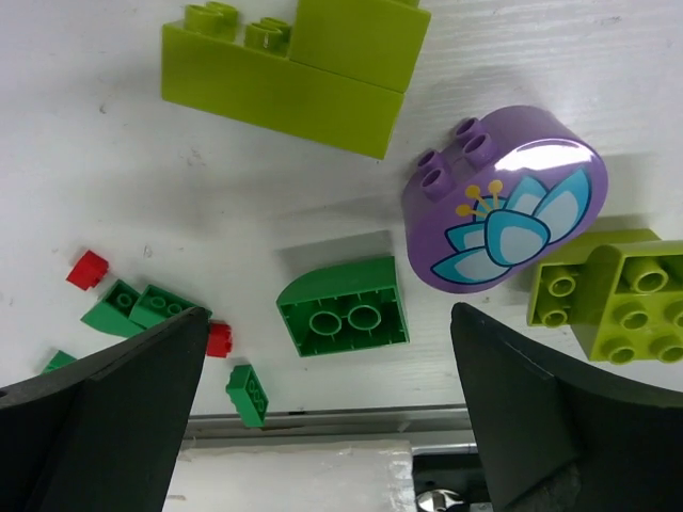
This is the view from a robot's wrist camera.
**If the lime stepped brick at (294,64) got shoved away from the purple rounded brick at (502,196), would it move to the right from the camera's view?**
no

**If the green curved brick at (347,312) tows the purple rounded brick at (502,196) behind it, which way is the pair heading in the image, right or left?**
left

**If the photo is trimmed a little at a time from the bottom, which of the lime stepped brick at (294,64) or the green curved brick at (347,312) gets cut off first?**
the green curved brick

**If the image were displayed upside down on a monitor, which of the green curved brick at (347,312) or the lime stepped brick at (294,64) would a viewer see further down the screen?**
the lime stepped brick

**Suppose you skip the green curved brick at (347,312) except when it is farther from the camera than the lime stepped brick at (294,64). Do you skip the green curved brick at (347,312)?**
no

